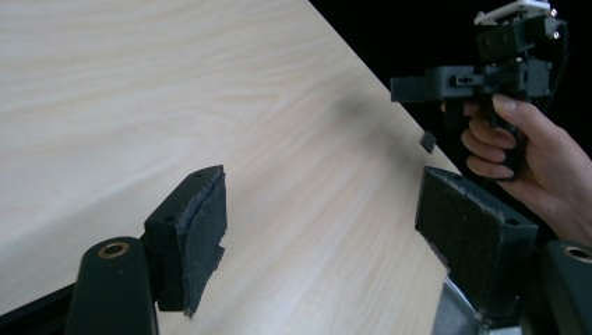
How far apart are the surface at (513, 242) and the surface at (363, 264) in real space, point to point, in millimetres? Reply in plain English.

I get 184 millimeters.

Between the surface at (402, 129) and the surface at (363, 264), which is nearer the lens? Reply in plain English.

The closer one is the surface at (363, 264).

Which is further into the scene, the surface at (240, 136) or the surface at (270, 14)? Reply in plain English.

It's the surface at (270, 14).

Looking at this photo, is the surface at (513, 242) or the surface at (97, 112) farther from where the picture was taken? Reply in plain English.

The surface at (97, 112), it's more distant.

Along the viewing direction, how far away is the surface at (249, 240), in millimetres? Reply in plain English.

Roughly 195 millimeters from the viewpoint.

